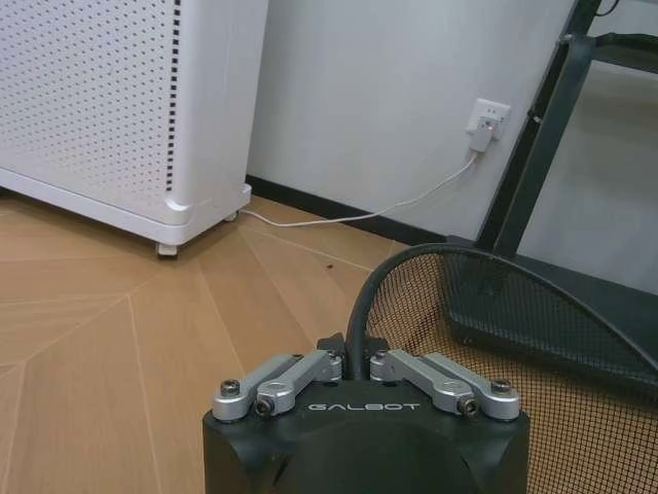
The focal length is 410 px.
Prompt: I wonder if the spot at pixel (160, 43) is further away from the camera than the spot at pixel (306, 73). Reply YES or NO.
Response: NO

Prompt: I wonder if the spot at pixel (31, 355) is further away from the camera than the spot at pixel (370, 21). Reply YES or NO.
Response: NO

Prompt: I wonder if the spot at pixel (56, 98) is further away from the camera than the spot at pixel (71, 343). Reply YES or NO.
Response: YES

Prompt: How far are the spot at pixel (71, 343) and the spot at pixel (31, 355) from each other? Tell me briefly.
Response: 5.0 cm

